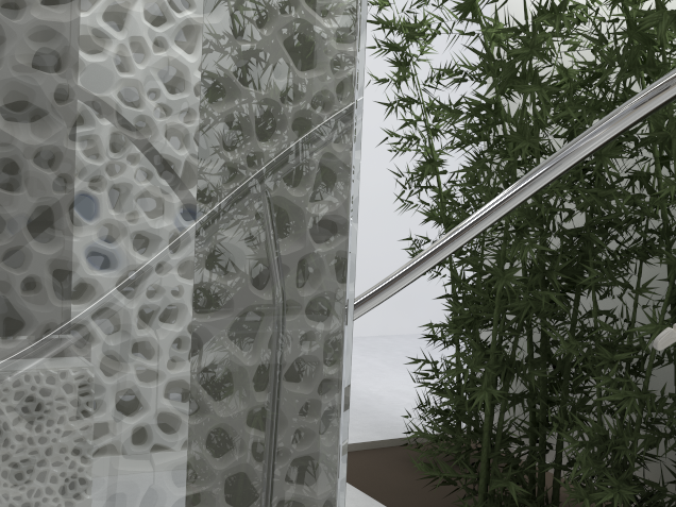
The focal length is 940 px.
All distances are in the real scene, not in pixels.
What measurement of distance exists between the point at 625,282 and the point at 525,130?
855mm

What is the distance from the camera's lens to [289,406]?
5.38ft

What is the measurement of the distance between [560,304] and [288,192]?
2.65 m

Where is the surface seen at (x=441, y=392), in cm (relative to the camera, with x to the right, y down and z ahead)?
(50, 67, 455)

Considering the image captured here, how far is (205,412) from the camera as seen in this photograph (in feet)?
5.14

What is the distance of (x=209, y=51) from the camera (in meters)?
1.51

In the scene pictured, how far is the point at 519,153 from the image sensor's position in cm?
447

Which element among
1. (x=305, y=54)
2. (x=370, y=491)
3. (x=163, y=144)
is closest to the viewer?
(x=163, y=144)

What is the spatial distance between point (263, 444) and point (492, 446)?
10.3 feet

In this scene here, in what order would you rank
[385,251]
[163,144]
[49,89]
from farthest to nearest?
1. [385,251]
2. [163,144]
3. [49,89]

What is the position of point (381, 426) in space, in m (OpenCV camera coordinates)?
(0.28, 1.14, 6.23)

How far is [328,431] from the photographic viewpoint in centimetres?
168

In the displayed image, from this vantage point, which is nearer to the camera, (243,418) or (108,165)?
(108,165)

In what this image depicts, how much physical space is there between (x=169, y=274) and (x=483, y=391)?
109 inches

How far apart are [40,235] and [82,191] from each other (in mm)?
89

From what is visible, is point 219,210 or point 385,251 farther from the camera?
point 385,251

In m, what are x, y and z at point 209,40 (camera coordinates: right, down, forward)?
(-0.21, -0.34, 1.51)

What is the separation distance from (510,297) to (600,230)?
1.79 feet

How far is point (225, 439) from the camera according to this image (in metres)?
1.59

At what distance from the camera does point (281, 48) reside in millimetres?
1572

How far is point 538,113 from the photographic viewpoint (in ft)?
13.0

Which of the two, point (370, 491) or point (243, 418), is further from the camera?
point (370, 491)

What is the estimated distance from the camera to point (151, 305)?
1506 mm
